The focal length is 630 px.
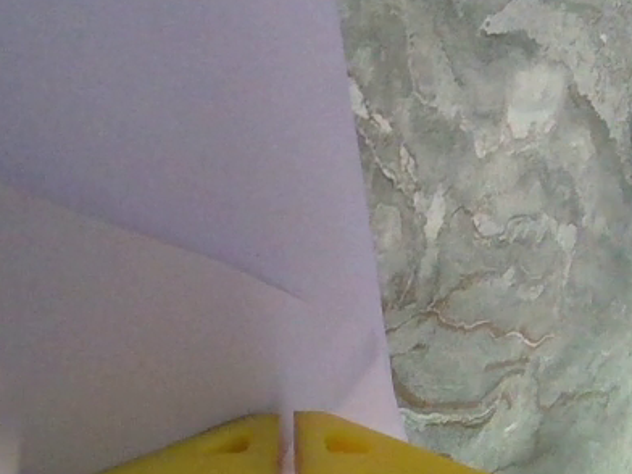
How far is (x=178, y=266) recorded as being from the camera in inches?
2.91

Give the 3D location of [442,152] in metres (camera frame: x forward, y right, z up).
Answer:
(0.109, 0.022, 0.015)

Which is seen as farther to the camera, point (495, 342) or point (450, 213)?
point (495, 342)

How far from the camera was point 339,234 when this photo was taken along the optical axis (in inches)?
3.71

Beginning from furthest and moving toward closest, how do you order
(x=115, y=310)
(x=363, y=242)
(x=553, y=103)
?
1. (x=553, y=103)
2. (x=363, y=242)
3. (x=115, y=310)

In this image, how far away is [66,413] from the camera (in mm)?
68

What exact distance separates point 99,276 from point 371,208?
46mm

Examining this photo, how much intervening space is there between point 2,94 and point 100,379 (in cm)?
3.3

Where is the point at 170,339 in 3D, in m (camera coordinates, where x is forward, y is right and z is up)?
(0.076, -0.018, -0.012)

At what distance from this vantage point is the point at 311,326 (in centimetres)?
9.5

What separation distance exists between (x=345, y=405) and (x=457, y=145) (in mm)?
48

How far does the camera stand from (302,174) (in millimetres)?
85

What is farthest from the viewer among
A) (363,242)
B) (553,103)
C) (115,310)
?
(553,103)

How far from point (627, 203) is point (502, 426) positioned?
7.4cm

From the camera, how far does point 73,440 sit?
0.070m

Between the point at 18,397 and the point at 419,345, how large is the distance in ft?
0.248

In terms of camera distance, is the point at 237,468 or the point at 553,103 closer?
the point at 237,468

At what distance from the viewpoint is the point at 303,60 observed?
0.264 ft

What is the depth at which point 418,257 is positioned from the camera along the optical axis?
0.112 meters

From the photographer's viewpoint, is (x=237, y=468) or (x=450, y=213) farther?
(x=450, y=213)

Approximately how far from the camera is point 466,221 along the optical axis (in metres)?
0.121

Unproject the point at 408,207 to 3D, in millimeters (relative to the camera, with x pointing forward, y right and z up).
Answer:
(106, 15, 5)

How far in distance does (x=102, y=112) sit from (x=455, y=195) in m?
0.071
